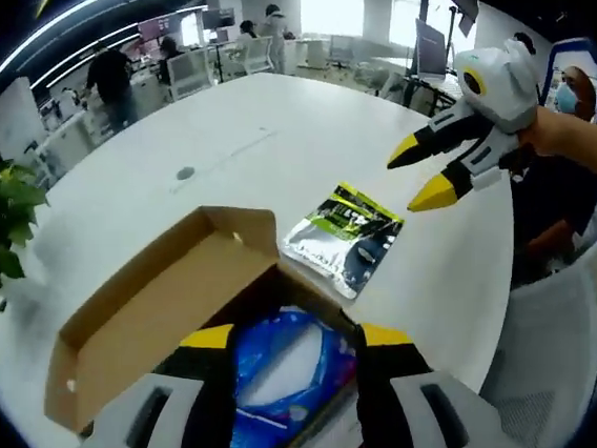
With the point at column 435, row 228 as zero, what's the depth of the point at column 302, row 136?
The point at column 302, row 136 sits 16.6 centimetres further back.
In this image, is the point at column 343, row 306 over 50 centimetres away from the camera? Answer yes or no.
No
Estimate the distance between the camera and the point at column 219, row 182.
Its depth is about 37.1 centimetres.
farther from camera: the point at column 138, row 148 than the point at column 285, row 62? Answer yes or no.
No
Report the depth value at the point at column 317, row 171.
The camera is 38.5 centimetres from the point at column 317, row 171.
